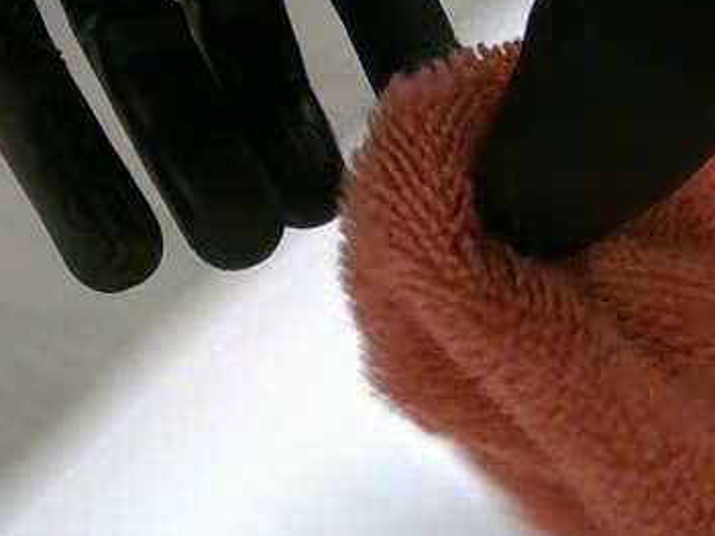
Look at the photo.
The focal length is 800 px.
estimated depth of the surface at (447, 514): 33.0 cm
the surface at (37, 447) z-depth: 60.1 cm
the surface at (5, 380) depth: 58.0 cm
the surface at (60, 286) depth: 58.9 cm
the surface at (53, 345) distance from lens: 59.4 cm
